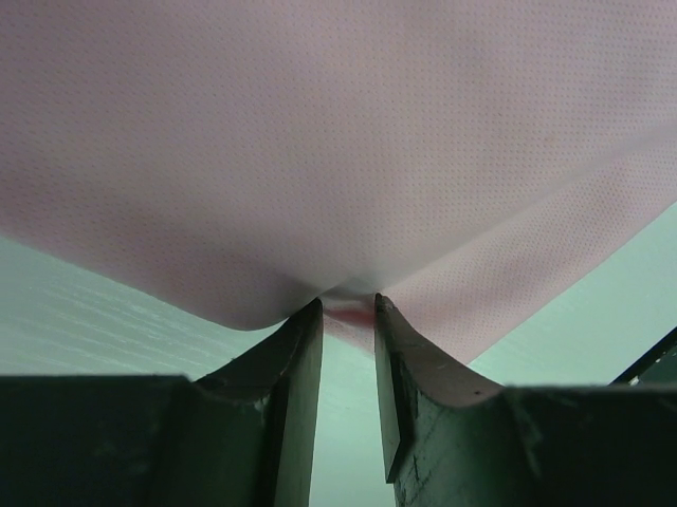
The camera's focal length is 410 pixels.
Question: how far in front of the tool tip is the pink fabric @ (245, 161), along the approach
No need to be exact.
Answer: Looks like 0.01 metres.

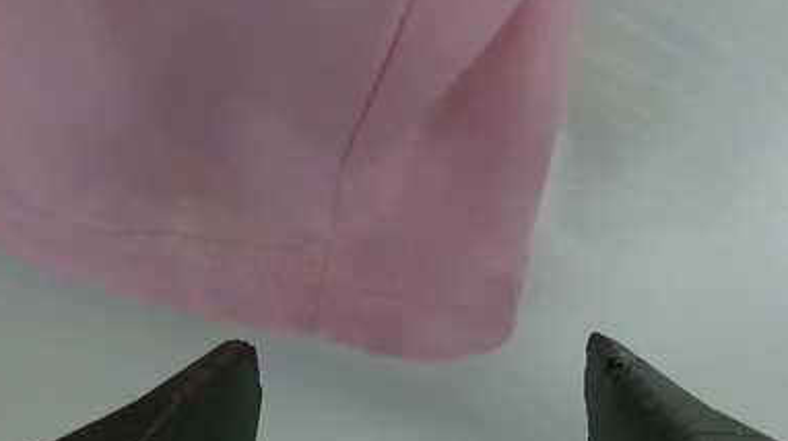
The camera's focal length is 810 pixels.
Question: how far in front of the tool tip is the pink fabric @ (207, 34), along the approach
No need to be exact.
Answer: Looks like 0.04 metres.

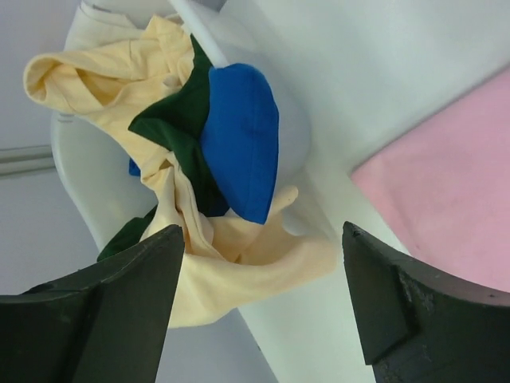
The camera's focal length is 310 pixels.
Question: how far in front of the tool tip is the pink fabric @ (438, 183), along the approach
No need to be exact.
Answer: Looks like 0.12 metres.

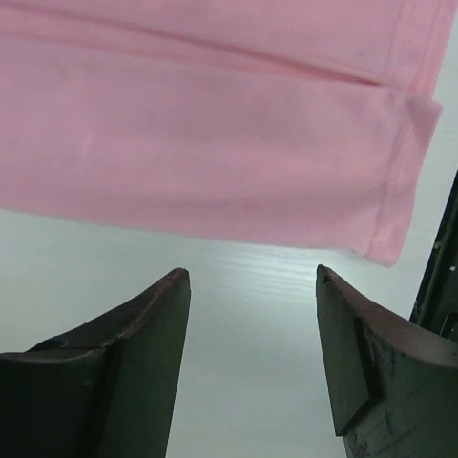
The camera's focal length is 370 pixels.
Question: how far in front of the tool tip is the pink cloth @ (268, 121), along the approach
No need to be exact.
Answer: Looks like 0.12 metres.

